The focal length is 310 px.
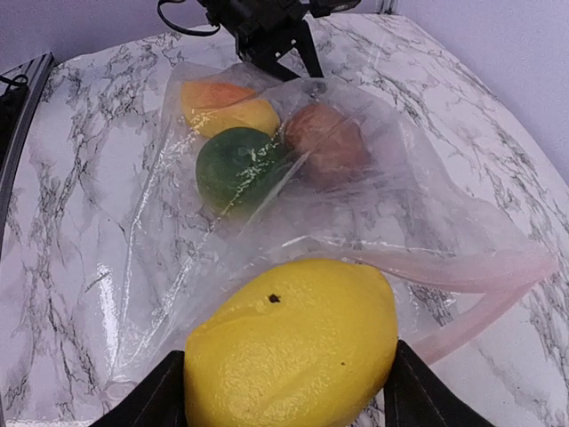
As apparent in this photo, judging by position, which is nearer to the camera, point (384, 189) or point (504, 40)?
point (384, 189)

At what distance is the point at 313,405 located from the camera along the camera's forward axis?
0.065 meters

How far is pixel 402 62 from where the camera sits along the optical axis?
41.0cm

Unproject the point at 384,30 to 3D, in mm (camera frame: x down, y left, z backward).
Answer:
(-330, -196, -471)

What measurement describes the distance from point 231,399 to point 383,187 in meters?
0.252

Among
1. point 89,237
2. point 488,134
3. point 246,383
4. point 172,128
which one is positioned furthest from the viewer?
point 488,134

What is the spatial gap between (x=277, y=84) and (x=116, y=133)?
0.186m

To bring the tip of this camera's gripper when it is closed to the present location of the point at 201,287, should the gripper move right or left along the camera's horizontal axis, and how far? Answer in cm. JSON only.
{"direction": "left", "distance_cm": 5.9}

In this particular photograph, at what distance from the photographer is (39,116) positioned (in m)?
0.326

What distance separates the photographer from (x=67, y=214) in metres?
0.248

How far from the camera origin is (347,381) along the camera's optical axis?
0.069 m

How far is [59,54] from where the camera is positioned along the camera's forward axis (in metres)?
0.440

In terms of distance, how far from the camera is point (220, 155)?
228mm

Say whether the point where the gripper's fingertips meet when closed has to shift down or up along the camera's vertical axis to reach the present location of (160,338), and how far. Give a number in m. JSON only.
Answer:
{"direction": "down", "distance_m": 0.041}

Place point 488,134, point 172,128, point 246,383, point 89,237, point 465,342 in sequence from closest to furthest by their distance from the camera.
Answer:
point 246,383
point 465,342
point 89,237
point 172,128
point 488,134

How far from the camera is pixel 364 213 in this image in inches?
10.37

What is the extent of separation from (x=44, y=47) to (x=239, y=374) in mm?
664

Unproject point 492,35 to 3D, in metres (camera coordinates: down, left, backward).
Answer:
(-0.298, -0.364, -0.370)

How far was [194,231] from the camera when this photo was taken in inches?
9.70

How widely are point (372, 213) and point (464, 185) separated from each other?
0.404 feet

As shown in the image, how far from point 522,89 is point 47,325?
672 mm

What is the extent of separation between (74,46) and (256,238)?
0.543m

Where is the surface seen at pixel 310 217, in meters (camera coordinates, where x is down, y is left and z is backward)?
(0.005, -0.028, -0.259)

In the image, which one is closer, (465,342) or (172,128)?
(465,342)

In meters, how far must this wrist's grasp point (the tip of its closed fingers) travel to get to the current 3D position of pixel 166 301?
0.149

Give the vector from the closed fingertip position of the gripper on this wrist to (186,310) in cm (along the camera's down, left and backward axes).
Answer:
(2.1, 6.9, -11.9)
